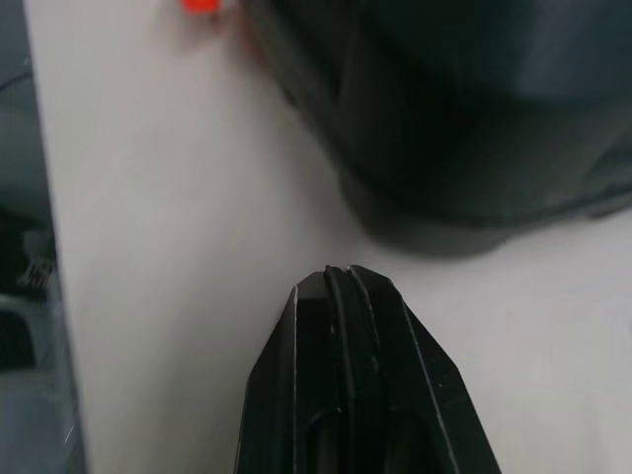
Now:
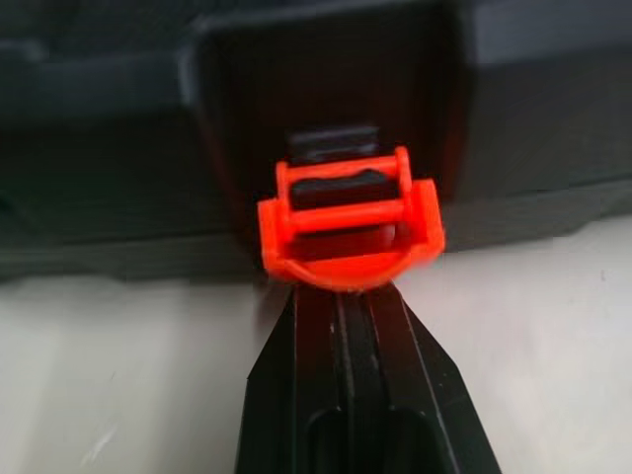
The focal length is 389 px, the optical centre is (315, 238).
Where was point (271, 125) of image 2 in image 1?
out of view
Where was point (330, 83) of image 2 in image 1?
out of view
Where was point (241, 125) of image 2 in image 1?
out of view
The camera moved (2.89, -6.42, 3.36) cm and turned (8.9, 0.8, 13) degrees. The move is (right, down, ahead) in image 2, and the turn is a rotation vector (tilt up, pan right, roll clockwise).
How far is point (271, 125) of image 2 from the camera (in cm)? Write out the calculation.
Same point in image 1: out of view, so can't triangulate
Depth by eye: about 6.4 cm
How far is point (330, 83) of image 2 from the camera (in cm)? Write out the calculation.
Same point in image 1: out of view, so can't triangulate
Depth by eye: about 6.0 cm
